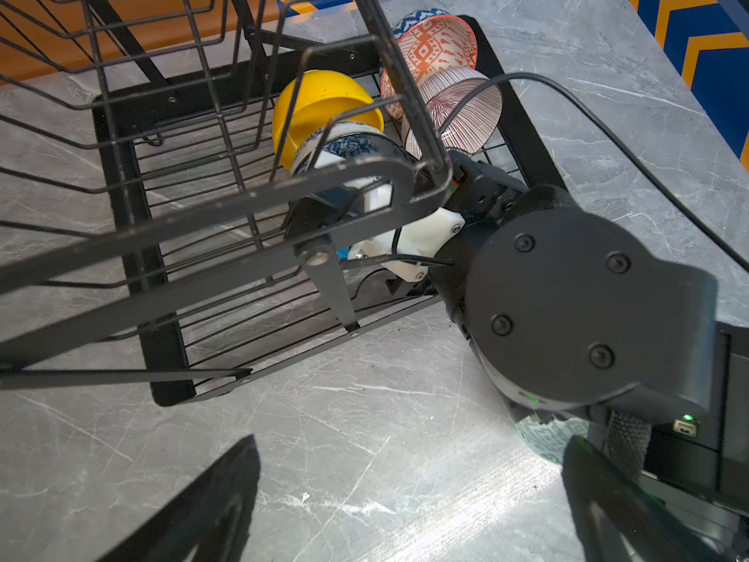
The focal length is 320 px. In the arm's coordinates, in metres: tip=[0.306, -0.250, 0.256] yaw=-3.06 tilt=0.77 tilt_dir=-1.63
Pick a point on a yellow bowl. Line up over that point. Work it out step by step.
Yellow bowl: pixel (332, 94)
Going straight down, the gripper lands at: (379, 401)
Error right in the picture ≈ -0.052 m
Error up in the picture ≈ 0.239 m
Picture right, in the arm's axes = (cos(yaw), sin(yaw)) = (cos(-3.06), sin(-3.06)) = (-0.997, -0.082)
Picture up, in the arm's axes = (-sin(yaw), cos(yaw)) = (0.082, -0.997)
Move = error right × picture right + error up × picture up = -0.052 × (-0.997, -0.082) + 0.239 × (0.082, -0.997) = (0.071, -0.234) m
Target = tip + move = (0.306, -0.250) + (0.071, -0.234) = (0.377, -0.484) m
Distance to move = √(0.071² + (-0.234)²) = 0.245 m
Lined up before the move (within 0.02 m)? 0.245 ≥ 0.02, so no
